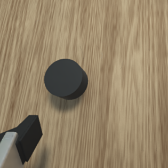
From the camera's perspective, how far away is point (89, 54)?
169mm

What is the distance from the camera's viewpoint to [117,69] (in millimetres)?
156

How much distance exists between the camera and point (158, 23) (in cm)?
15.5

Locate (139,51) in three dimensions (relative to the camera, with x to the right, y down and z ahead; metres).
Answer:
(0.056, -0.033, 0.154)

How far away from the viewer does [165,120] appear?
13.1 cm

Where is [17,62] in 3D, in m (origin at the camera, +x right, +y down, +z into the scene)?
(-0.069, -0.024, 0.192)

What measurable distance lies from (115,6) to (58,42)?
0.242ft

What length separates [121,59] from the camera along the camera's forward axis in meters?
0.158

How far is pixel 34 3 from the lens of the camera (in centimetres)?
20.7

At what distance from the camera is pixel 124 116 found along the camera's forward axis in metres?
0.143

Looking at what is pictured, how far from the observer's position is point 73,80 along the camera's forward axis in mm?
146

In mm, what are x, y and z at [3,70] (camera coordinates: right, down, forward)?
(-84, -15, 194)

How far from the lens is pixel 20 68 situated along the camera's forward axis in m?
0.189
